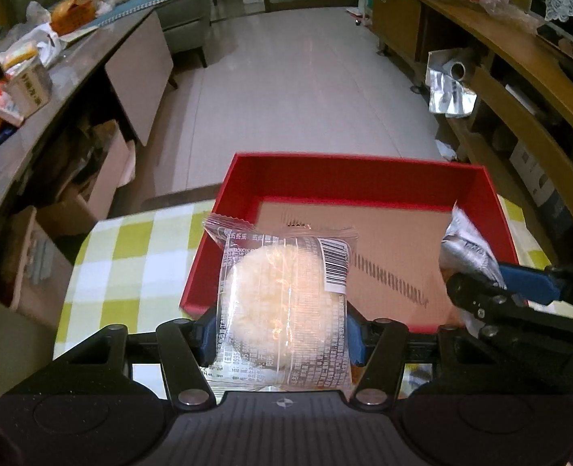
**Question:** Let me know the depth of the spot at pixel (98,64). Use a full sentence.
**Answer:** The scene depth at the spot at pixel (98,64) is 0.485 m.

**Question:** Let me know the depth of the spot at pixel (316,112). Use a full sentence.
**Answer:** The scene depth at the spot at pixel (316,112) is 0.916 m.

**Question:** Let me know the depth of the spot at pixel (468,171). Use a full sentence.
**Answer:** The scene depth at the spot at pixel (468,171) is 0.281 m.

